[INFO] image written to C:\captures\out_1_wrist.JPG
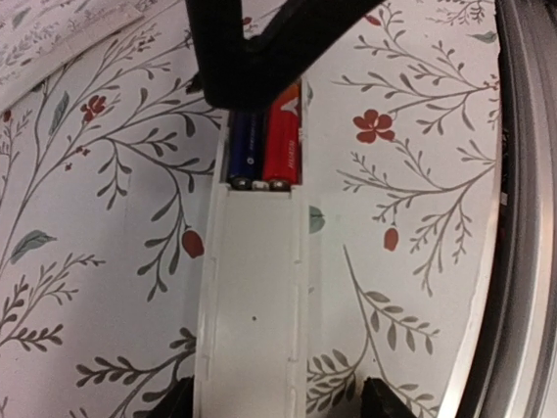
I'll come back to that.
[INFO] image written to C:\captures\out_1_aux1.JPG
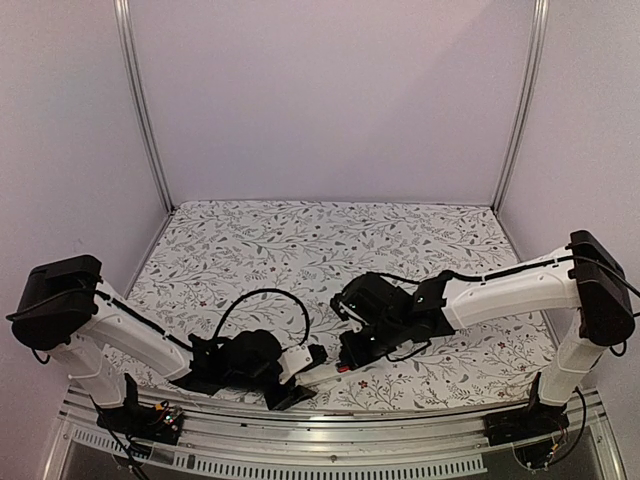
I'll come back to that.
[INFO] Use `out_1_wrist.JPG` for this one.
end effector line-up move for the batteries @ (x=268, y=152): 0.4 cm to the left; 6.4 cm up
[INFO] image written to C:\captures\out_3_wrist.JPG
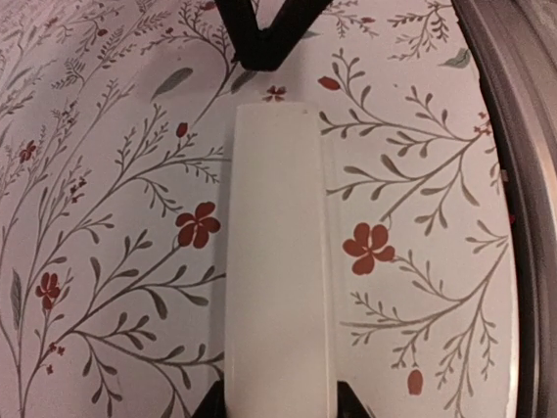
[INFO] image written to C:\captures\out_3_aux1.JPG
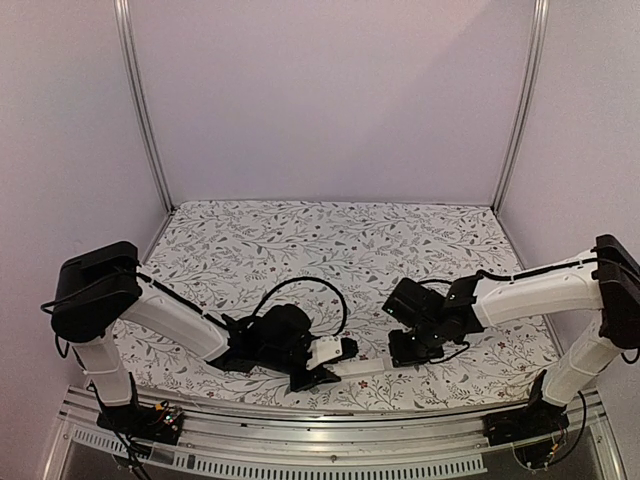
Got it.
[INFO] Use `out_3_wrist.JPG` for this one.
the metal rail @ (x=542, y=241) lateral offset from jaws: 10.9 cm to the right
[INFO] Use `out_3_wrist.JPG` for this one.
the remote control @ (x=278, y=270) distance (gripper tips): 4.0 cm
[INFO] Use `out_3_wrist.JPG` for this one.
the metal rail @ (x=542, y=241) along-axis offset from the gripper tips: 3.4 cm
